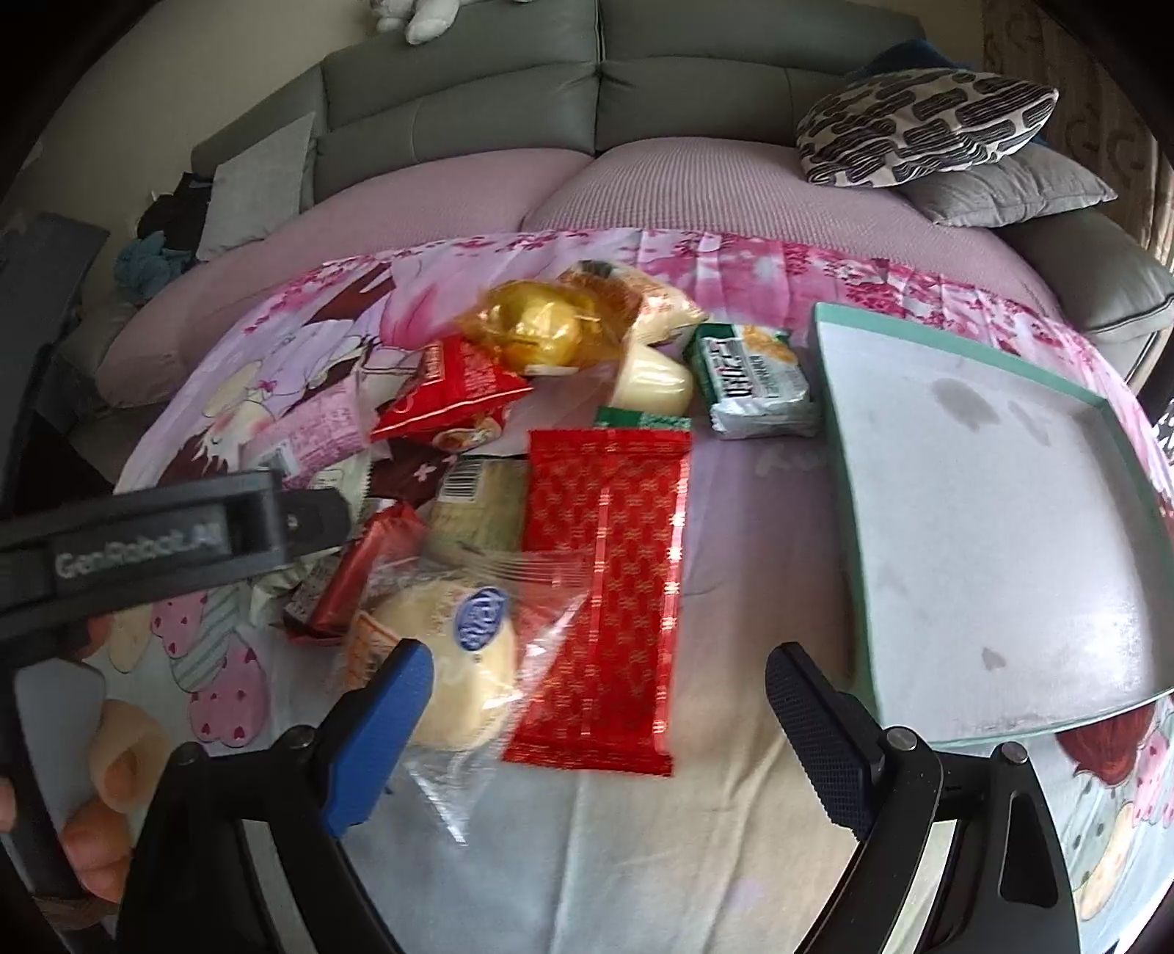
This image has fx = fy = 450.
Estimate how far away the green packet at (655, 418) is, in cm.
19.4
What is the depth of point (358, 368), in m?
0.274
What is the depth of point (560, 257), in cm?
33.0
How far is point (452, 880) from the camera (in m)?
0.115
